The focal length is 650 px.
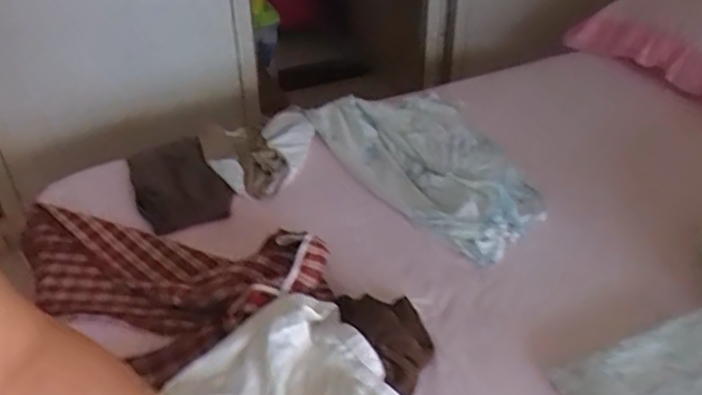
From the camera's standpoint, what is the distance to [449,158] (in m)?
1.431

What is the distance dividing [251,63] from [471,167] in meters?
0.791

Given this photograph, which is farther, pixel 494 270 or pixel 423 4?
pixel 423 4

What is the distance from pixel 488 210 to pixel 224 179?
0.545 m

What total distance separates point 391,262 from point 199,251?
1.205ft

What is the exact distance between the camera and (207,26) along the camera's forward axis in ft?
5.599

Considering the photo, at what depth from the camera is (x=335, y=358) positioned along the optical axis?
0.889 meters

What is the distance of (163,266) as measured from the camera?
3.822 feet

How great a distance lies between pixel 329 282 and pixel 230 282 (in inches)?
6.68

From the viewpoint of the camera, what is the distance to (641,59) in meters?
1.897

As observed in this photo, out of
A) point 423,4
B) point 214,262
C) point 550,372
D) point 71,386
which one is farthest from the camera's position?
point 423,4

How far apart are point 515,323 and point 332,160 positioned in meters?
0.573

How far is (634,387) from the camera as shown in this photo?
0.923m

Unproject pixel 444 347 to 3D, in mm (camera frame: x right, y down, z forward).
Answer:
(148, 238, 1034)

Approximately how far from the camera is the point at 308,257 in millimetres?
1068

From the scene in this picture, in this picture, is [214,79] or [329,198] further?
[214,79]

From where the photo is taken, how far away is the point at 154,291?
1.075 m

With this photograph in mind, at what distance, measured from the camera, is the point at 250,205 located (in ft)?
4.272

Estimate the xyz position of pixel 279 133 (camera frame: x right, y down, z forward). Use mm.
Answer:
(-165, -146, 1496)

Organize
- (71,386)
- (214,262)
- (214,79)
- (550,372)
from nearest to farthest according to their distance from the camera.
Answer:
(71,386), (550,372), (214,262), (214,79)

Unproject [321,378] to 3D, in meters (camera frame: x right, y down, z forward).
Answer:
(-0.038, 0.232, 0.834)

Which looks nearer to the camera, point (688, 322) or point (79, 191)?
point (688, 322)

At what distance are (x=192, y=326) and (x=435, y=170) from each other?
583mm
